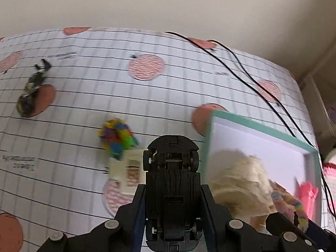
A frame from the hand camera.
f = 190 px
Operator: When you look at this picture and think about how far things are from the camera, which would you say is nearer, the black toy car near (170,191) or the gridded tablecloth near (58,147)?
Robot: the black toy car
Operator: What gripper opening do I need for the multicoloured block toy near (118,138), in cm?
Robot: ~4.2 cm
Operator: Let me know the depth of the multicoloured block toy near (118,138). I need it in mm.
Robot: ~220 mm
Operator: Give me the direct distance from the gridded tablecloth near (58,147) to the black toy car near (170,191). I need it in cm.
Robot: ~20.1 cm
